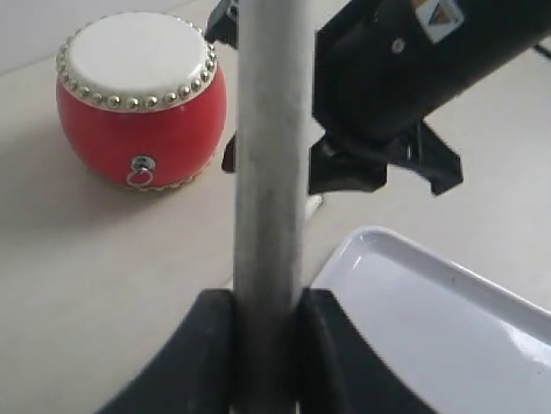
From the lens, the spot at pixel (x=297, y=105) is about 9.5 cm away.
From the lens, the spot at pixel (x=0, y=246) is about 44.6 cm away.
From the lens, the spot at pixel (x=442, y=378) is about 40.2 cm away.
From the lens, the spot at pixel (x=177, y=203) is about 48.4 cm away.
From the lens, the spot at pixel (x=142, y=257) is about 44.7 cm away.
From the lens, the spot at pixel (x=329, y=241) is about 46.9 cm away.
